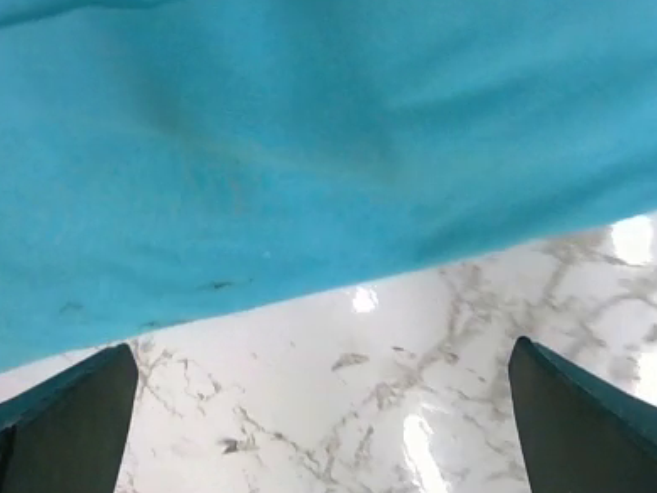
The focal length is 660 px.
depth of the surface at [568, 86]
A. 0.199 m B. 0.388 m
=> A. 0.199 m
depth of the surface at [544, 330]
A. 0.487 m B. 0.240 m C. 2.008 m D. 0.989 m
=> B. 0.240 m
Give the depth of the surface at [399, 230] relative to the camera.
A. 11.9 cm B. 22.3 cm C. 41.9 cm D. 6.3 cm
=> B. 22.3 cm
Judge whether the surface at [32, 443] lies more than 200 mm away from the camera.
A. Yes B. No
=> B. No
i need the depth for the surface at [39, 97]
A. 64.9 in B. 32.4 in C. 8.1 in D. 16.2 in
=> C. 8.1 in
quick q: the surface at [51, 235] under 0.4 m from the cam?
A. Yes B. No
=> A. Yes
